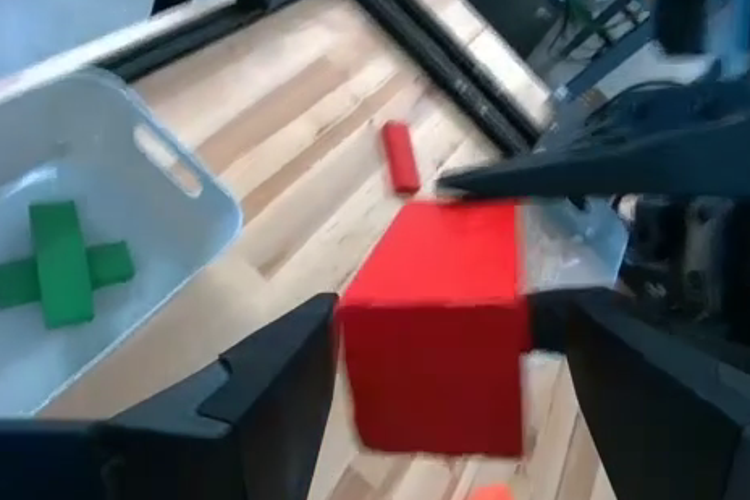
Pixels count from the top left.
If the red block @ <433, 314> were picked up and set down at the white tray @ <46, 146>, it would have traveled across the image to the left.
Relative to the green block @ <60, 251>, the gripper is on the right.
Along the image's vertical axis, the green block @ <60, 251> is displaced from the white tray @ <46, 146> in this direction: down.
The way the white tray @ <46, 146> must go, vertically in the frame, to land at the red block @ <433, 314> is down.
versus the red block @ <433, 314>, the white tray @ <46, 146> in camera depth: farther
